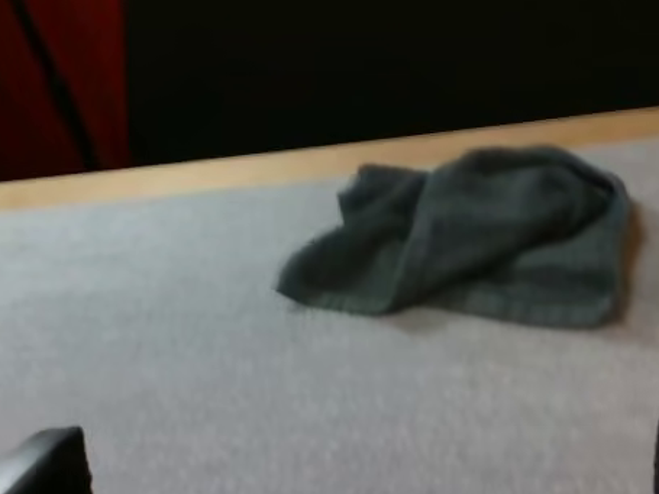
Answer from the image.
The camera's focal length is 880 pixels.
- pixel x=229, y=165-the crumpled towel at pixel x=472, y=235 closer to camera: The crumpled towel at pixel x=472, y=235.
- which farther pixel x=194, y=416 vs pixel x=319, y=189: Pixel x=319, y=189.
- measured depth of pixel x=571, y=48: 1215 mm.
